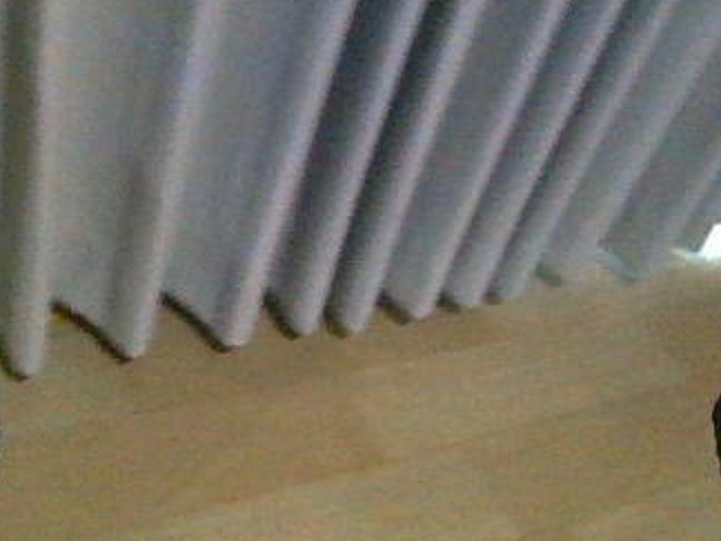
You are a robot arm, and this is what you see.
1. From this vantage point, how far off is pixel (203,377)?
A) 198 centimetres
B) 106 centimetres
B
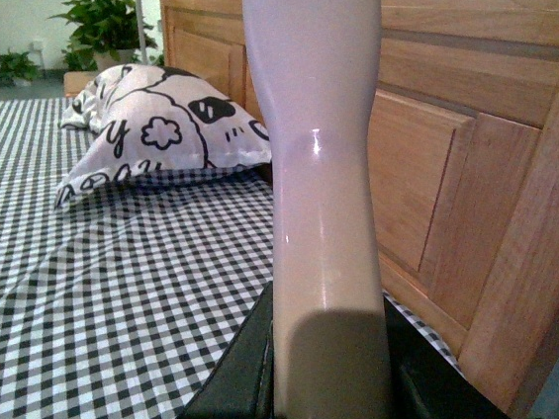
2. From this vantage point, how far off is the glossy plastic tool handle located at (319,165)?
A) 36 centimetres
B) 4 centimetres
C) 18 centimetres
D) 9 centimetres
D
